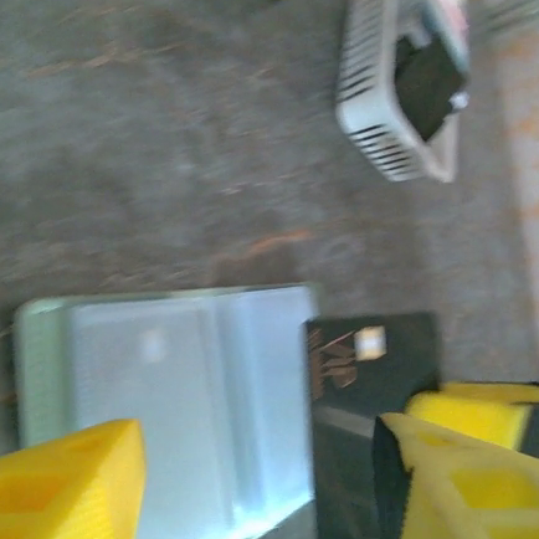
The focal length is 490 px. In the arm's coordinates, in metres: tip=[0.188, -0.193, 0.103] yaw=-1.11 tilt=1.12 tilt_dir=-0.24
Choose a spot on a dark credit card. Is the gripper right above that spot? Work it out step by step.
Dark credit card: at (375, 385)
Spot straight below the gripper: (51, 433)
Gap right in the image: about 0.097 m
Gap up in the image: about 0.015 m
Image right, in the arm's axes = (cos(yaw), sin(yaw)) = (cos(-1.11), sin(-1.11)) = (0.445, -0.896)
Image up, in the arm's axes = (-sin(yaw), cos(yaw)) = (0.896, 0.445)
Move = gap right * image right + gap up * image up = 0.097 * (0.445, -0.896) + 0.015 * (0.896, 0.445) = (0.057, -0.080) m
Goal = tip + move = (0.188, -0.193) + (0.057, -0.080) = (0.245, -0.273) m
Length of the move = sqrt(0.057^2 + (-0.080)^2) = 0.098 m
Lined up (within 0.02 m)? 0.098 >= 0.02, so no
